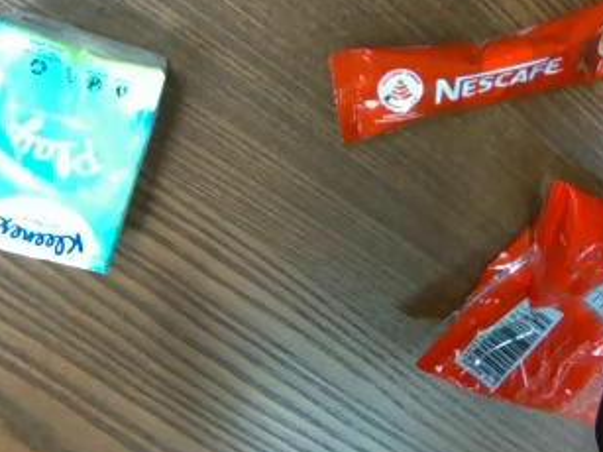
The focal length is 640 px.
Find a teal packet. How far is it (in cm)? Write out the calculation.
Position in the image: (73, 83)
Edge pixels: (28, 254), (84, 32)
Apparent size = sqrt((84 - 28)^2 + (254 - 32)^2) = 229 px
Physical size ≈ 7.2 cm
Distance from the camera = focal length * physical size / apparent size = 640 * 7.2 / 229 = 20.1 cm
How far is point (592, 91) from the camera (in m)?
0.239
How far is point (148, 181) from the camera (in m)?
0.230
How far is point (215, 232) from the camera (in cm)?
24.1
